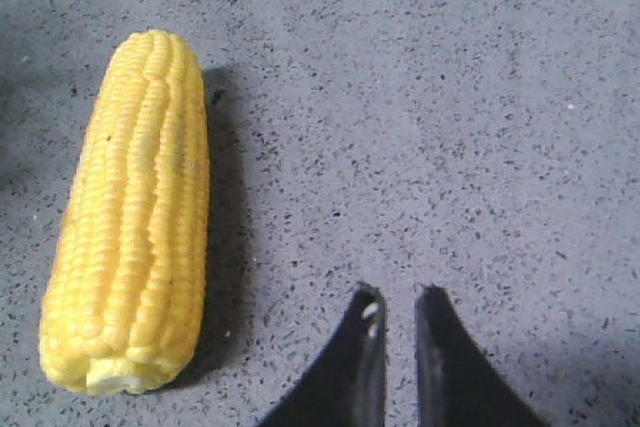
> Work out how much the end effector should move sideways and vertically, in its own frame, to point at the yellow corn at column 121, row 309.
8.4 centimeters left and 3.4 centimeters down
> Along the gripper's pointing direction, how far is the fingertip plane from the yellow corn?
~6.0 centimeters
